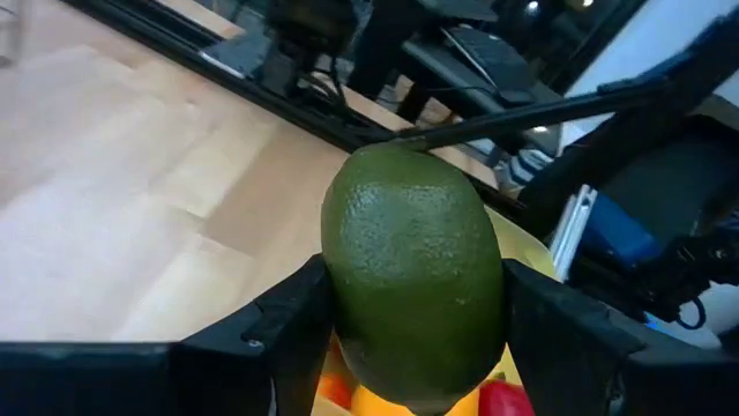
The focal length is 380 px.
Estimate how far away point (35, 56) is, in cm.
31.0
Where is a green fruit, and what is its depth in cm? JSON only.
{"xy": [411, 254], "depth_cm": 8.8}
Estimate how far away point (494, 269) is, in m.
0.095
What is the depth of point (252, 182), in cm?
33.3
